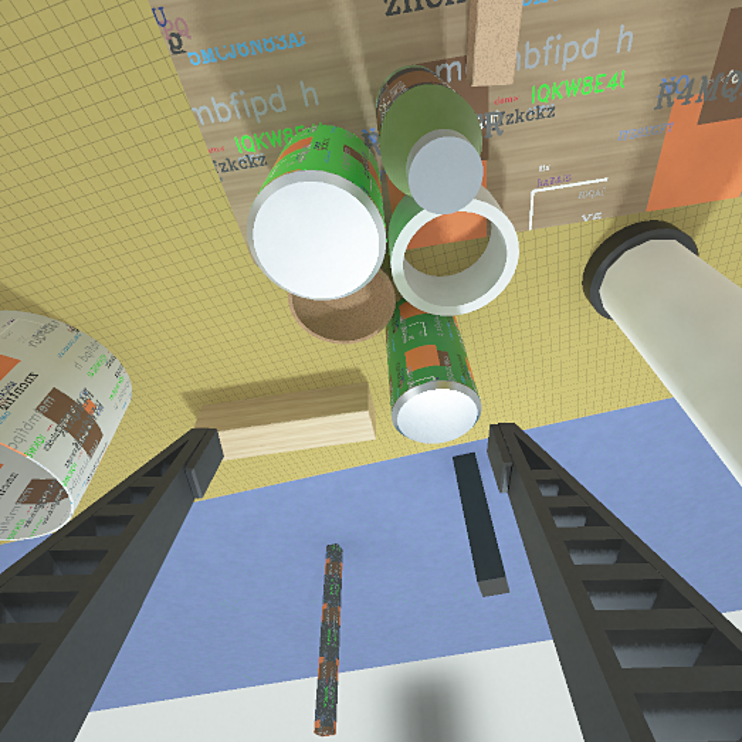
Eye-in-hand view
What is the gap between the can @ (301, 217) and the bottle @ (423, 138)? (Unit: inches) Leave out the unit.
0.5
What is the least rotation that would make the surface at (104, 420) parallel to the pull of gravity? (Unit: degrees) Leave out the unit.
3
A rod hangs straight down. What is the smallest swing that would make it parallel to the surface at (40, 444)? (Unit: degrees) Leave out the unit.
2
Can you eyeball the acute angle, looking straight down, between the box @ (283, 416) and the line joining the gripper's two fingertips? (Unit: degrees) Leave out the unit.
8
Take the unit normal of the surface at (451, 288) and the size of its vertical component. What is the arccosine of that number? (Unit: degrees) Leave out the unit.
90
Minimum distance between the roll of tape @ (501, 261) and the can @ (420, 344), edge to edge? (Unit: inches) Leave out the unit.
0.3
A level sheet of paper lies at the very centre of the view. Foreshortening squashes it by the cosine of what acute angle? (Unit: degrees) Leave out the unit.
42
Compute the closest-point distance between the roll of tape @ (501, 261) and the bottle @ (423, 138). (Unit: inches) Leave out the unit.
0.9
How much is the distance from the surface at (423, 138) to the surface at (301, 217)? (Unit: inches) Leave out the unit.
3.0
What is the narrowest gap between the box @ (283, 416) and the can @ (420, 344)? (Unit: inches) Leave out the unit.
2.3
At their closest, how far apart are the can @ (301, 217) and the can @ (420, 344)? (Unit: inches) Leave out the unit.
3.1
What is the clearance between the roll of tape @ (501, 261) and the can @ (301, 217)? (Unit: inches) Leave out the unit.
0.6
